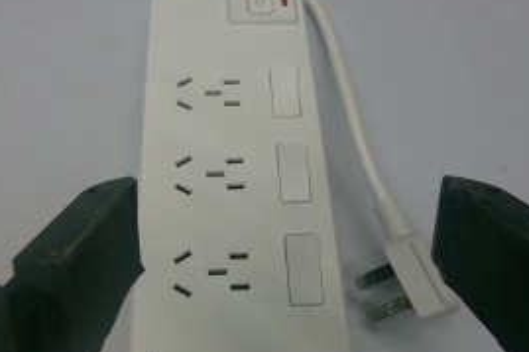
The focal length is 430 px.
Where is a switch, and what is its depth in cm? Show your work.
Pixel: (301, 242)
Endpoints: (301, 235), (306, 306)
Size in pixels = sqrt((306 - 301)^2 + (306 - 235)^2) = 71 px
True size: about 2.9 cm
Distance = focal length * true size / size in pixels = 430 * 2.9 / 71 = 17.6 cm
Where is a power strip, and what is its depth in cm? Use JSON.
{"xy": [240, 339], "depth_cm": 16.5}
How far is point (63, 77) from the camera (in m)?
0.24
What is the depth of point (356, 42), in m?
0.26
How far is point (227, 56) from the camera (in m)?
0.22
